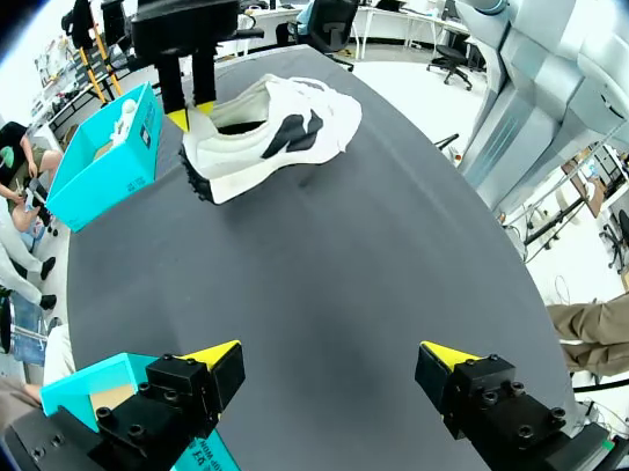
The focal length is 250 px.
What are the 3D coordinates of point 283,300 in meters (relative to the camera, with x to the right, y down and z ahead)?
(-0.048, 0.096, 0.355)

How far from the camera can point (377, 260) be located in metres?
0.385

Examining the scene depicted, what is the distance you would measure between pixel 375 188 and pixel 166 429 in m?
0.469

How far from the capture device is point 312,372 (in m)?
0.305

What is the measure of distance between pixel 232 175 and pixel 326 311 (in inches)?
8.99

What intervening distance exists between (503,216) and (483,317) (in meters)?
0.681

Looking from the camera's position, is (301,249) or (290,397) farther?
(301,249)

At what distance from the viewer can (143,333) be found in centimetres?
32.0

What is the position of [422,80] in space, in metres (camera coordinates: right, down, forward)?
(1.213, -1.862, 2.254)

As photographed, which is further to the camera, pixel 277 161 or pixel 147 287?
pixel 147 287

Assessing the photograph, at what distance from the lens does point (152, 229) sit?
41.6 centimetres

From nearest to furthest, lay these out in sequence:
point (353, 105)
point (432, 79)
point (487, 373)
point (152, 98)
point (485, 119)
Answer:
point (487, 373)
point (353, 105)
point (152, 98)
point (485, 119)
point (432, 79)

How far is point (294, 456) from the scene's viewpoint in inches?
9.45

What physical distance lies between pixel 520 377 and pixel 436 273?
28.1 centimetres

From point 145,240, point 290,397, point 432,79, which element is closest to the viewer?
point 290,397

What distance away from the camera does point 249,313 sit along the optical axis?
0.346m

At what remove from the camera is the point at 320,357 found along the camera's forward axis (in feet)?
1.034

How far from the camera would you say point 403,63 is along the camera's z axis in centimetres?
250.2

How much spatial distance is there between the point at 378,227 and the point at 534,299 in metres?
0.380

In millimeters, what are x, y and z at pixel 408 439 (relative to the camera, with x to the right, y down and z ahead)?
(134, 299, 247)

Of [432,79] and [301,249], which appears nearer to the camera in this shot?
[301,249]

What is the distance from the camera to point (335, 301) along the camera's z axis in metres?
0.355

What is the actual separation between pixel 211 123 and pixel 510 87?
80.4 centimetres
